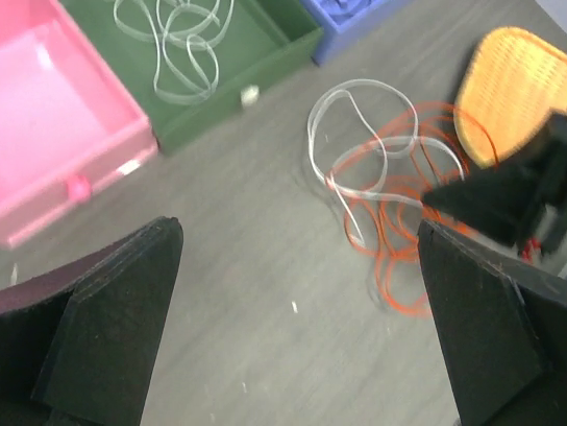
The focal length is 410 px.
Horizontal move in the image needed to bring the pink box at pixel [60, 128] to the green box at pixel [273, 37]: right.
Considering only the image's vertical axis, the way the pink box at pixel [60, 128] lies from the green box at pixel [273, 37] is down.
